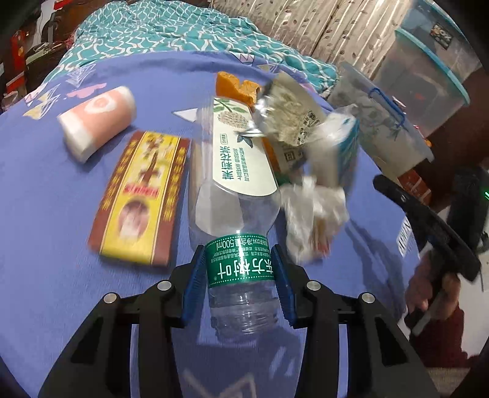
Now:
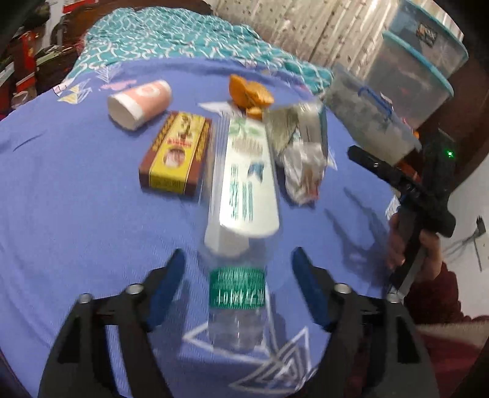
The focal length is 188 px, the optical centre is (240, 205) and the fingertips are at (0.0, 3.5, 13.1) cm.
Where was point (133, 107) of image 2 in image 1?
[79, 133]
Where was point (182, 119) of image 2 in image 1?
[146, 146]
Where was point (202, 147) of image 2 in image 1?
[174, 193]
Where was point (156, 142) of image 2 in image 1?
[108, 193]
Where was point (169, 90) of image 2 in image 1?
[130, 99]
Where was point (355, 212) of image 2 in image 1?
[365, 250]
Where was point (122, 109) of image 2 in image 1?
[68, 135]
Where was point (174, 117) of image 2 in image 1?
[136, 142]
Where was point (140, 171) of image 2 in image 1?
[89, 247]
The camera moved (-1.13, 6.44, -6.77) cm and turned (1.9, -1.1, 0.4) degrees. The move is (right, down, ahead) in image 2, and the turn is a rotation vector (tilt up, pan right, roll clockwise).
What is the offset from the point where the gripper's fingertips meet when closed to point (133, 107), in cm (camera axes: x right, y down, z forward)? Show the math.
Match in image 1: (79, 133)
Lens distortion: too large to triangulate
Estimated depth ≈ 18.9 cm
Right of the camera ≈ -13.7 cm
Down from the camera ≈ -12.6 cm
Offset = (right, down, depth) − fingertips = (-13.7, -12.6, 18.9) − (0.0, 3.5, 13.1) = (-13.7, -16.1, 5.8) cm
Between the fingers? no
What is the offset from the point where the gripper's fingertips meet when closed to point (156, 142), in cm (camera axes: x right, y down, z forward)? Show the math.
Match in image 1: (108, 193)
Lens distortion: too large to triangulate
Estimated depth ≈ 18.3 cm
Right of the camera ≈ -9.2 cm
Down from the camera ≈ -6.9 cm
Offset = (right, down, depth) − fingertips = (-9.2, -6.9, 18.3) − (0.0, 3.5, 13.1) = (-9.2, -10.4, 5.2) cm
Between the fingers? no
